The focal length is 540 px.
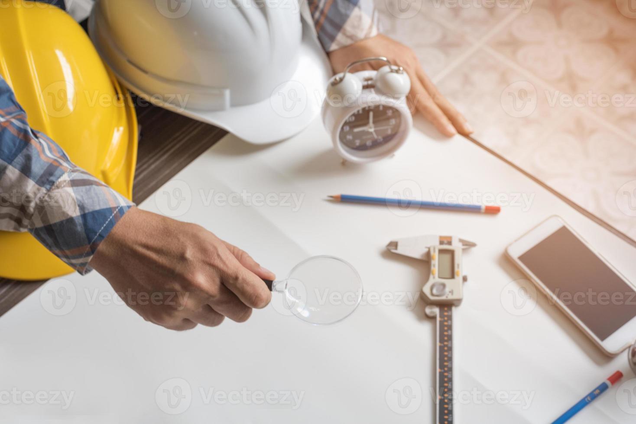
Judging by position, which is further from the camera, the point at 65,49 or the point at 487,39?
the point at 487,39

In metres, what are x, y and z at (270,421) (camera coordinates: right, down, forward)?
(-0.06, 0.28, 0.73)

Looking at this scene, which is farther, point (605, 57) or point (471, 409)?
point (605, 57)

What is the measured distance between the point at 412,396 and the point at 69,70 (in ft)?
2.23

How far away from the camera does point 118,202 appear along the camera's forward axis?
0.66m

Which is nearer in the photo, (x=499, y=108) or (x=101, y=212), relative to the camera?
(x=101, y=212)

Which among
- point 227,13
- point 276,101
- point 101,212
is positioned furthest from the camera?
point 276,101

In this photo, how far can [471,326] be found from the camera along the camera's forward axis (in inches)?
30.8

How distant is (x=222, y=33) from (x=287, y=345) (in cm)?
46

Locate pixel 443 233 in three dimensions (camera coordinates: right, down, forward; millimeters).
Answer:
(195, 34, 841)

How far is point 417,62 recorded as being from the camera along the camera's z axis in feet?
3.24

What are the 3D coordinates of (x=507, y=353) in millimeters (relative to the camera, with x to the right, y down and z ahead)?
(268, 199, 765)

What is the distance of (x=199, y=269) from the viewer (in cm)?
65

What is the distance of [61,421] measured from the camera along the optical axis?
2.41 feet

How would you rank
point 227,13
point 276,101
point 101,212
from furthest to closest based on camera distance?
point 276,101, point 227,13, point 101,212

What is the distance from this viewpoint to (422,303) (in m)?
0.79

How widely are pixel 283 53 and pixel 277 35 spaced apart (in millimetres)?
41

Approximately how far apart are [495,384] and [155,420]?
1.53 ft

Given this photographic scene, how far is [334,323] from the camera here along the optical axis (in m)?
0.78

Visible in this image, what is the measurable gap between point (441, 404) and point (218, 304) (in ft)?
1.08

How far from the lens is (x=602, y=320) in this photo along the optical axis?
0.77 m

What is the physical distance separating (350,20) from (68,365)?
2.35 feet

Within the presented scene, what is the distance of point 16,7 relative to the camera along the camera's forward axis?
2.62 ft
